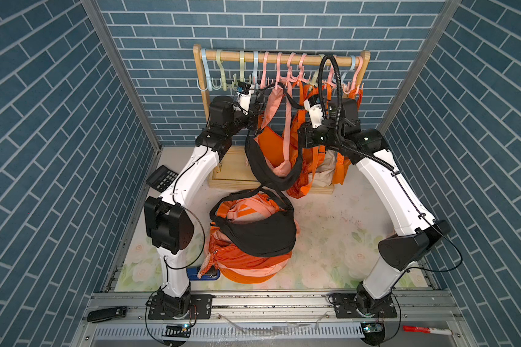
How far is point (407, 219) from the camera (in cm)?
45.2
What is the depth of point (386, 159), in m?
0.496
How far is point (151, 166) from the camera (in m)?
1.206
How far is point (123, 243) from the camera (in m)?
0.943
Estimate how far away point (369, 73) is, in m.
0.957
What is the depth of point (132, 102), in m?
1.022
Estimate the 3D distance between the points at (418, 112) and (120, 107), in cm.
123.5
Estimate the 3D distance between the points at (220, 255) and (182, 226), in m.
0.255
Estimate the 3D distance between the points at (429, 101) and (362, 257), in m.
0.661
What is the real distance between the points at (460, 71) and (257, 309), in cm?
102.9
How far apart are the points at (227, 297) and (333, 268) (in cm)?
39.6
